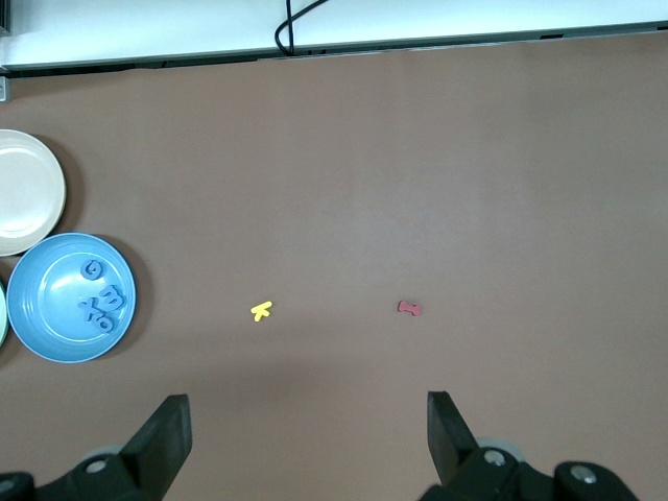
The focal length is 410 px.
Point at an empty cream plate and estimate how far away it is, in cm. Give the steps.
Pixel: (21, 193)
Edges: (33, 137), (33, 245)
Span in the image = 245 - 137 = 108 px
Actual span ≈ 17.1 cm
Depth = focal length * actual span / span in the image = 410 * 17.1 / 108 = 64.9 cm
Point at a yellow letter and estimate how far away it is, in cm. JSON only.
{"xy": [262, 309], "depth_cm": 62.1}
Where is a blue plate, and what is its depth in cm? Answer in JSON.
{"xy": [41, 314], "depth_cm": 62.8}
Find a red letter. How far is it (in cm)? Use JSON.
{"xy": [409, 307], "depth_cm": 62.1}
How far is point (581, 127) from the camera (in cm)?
63.3
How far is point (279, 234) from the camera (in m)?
0.633
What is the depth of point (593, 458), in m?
0.612
